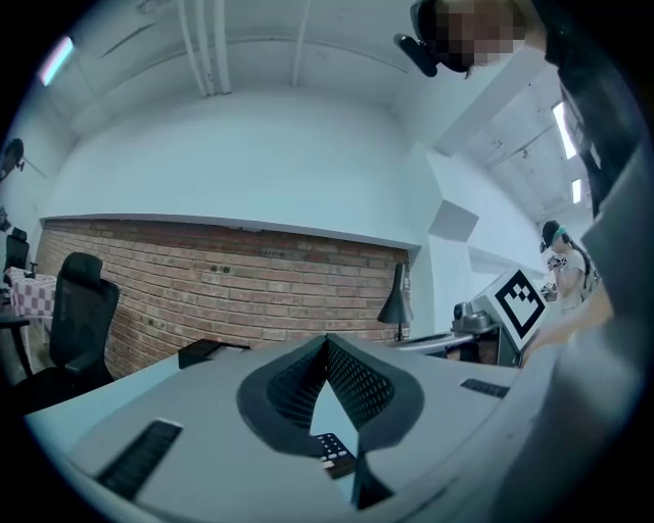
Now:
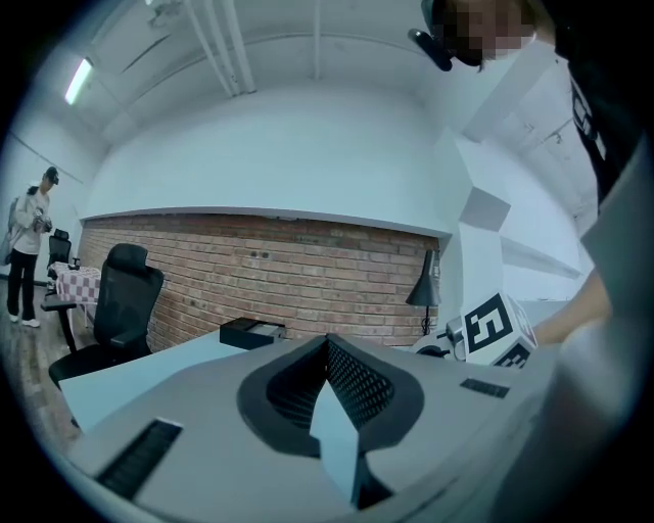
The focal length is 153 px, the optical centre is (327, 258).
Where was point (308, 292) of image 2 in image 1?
[273, 310]
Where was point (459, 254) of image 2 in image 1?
[429, 266]
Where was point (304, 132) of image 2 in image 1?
[274, 138]
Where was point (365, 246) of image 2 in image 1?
[334, 260]
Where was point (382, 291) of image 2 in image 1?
[353, 306]
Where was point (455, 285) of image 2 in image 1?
[425, 296]
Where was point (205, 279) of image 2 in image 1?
[163, 295]
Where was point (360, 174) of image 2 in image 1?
[329, 184]
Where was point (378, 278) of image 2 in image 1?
[348, 292]
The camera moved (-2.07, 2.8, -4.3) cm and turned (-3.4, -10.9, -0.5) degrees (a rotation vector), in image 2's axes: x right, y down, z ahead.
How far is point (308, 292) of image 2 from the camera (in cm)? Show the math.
Match in image 1: (273, 310)
Lens distortion: small
With the camera's turn undone = (273, 310) rotated by (3.4, 10.9, 0.5) degrees = (304, 298)
Parallax in y = 298 - 292 = 6 px, too small to triangulate
Depth: about 79.5 cm
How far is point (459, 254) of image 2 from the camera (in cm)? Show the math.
Match in image 1: (429, 266)
Lens distortion: too large to triangulate
Depth: about 68.5 cm
